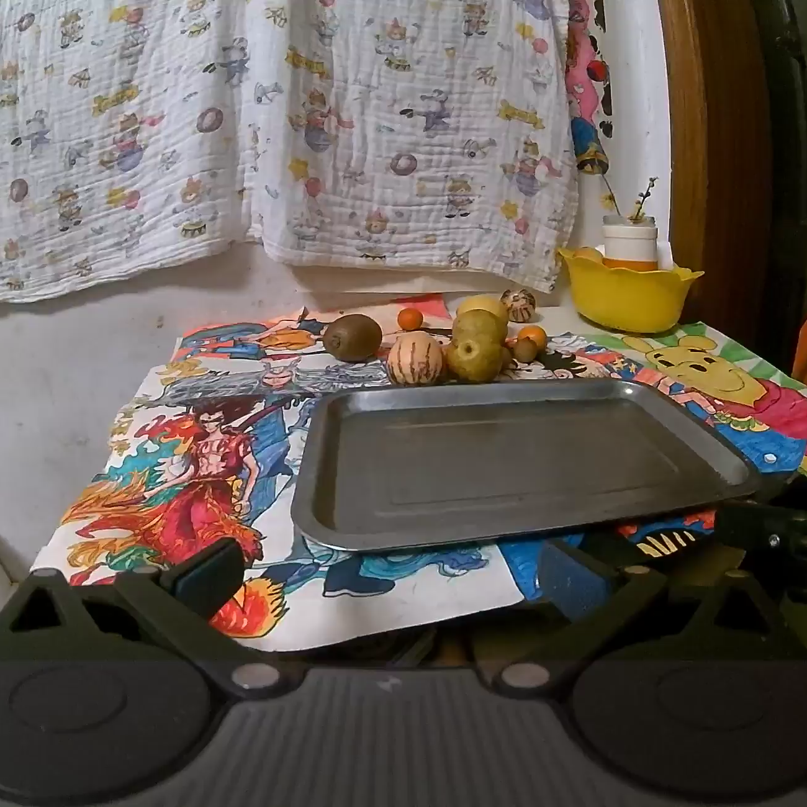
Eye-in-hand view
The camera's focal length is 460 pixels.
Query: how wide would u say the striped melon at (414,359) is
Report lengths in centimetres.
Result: 5.0 cm
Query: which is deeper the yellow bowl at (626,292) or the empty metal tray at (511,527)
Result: the yellow bowl
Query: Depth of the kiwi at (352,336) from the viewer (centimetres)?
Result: 46.9 cm
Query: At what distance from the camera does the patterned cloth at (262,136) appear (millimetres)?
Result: 459 mm
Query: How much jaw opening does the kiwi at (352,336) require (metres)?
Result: 0.064 m
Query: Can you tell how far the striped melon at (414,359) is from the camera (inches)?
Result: 15.4 in
